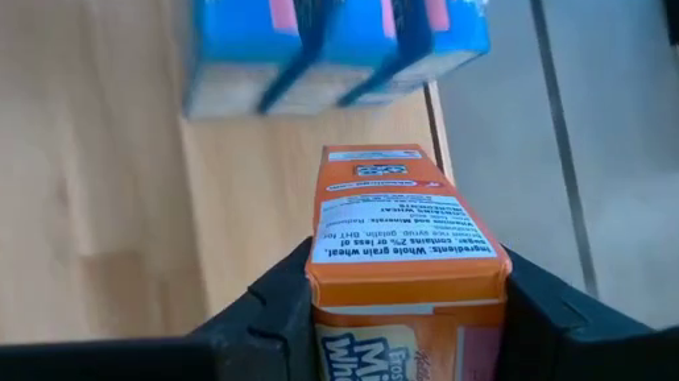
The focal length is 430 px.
**Question:** From where this photo was taken, how far away is the blue boxes at <339, 23>? Report lengths in metres. Leave out the unit.
**Answer:** 0.191

**Question:** How far is the spot at pixel <311, 323> located from the orange box at <410, 272>? Report lengths in metres. Leave out the unit.
**Answer:** 0.021

**Question:** what's the real distance the spot at pixel <535, 328> to the blue boxes at <339, 23>
Report lengths in metres. Leave out the unit.
**Answer:** 0.159

**Question:** Of the spot at pixel <669, 266> and the orange box at <410, 272>, which lies nearer to the camera?
**Answer:** orange box at <410, 272>

**Question:** Which is farther out, the spot at pixel <61, 3> or the spot at pixel <311, 323>?
**Answer:** spot at pixel <61, 3>

**Question:** The spot at pixel <256, 125> and the spot at pixel <535, 328>: which of them is farther from the lens?
**Answer:** spot at pixel <256, 125>

**Question:** Identify whichever of the spot at pixel <624, 256> and the spot at pixel <466, 371> lies farther from the camera.
**Answer:** spot at pixel <624, 256>

**Question:** I'm wondering how far the spot at pixel <669, 266> is from the spot at pixel <624, 256>. Report lengths in metres. Leave out the unit.
**Answer:** 0.350

